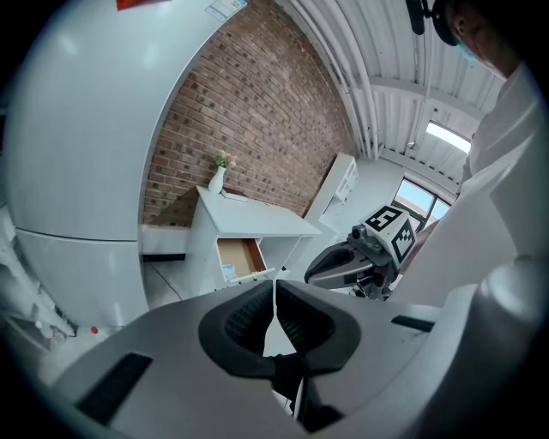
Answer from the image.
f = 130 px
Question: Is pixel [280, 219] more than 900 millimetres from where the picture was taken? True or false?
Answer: true

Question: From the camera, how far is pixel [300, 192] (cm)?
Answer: about 203.3 centimetres

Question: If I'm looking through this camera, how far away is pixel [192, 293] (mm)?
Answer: about 924 millimetres

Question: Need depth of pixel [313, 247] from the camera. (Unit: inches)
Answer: about 88.2 inches

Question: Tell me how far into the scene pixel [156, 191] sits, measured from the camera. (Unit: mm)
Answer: about 781 millimetres

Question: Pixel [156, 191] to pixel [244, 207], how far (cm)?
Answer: about 71.7 centimetres

